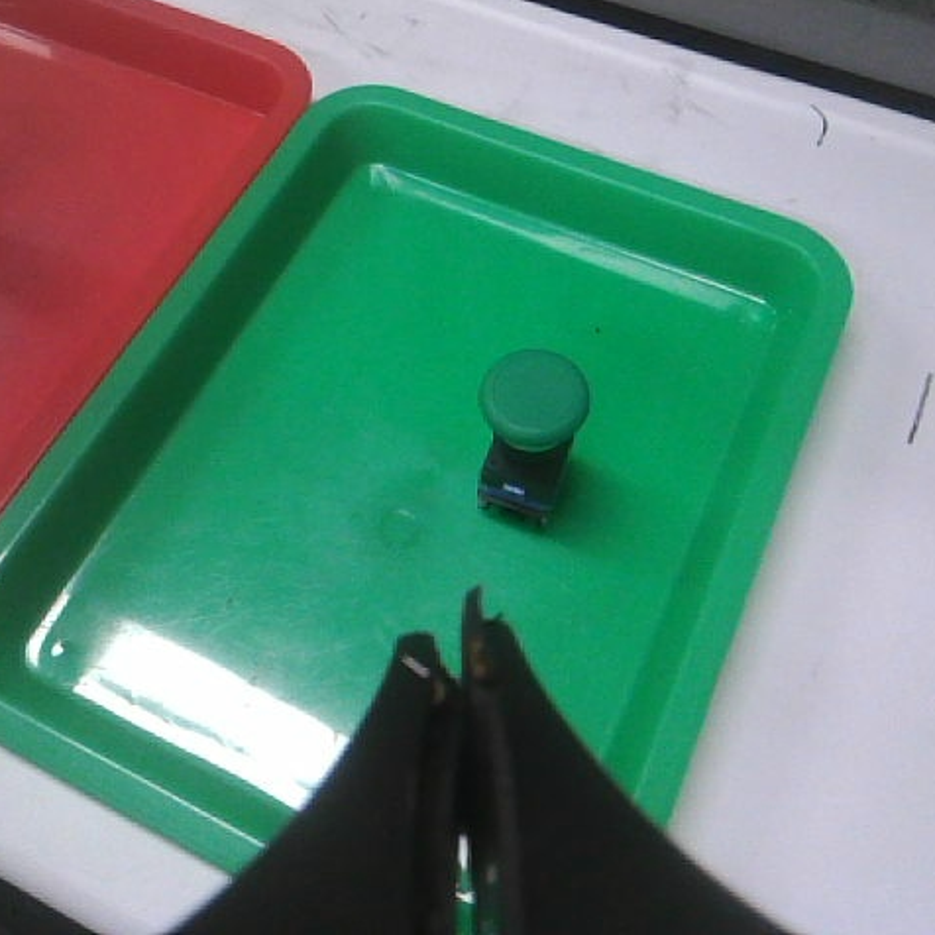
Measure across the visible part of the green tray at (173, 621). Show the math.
True span ≈ 32.4 cm
Edge pixels: (252, 853), (510, 127)
Span in pixels = √((510 - 252)² + (853 - 127)²) = 770 px
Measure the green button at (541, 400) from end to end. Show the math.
True span ≈ 3.7 cm
Edge pixels: (480, 400), (588, 400)
Span in pixels = 588 - 480 = 108 px
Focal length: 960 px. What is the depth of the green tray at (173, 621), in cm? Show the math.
Depth = focal length · true span / span in pixels = 960 · 32.4 / 770 = 40.4 cm
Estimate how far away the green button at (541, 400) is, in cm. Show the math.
Depth = focal length · true span / span in pixels = 960 · 3.7 / 108 = 32.9 cm
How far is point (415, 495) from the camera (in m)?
0.398
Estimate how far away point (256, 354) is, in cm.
42.9
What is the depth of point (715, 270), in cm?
44.3
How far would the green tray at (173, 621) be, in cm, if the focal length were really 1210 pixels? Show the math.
Depth = focal length · true span / span in pixels = 1210 · 32.4 / 770 = 50.9 cm
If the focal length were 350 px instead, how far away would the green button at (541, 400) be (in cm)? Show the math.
Depth = focal length · true span / span in pixels = 350 · 3.7 / 108 = 12.0 cm
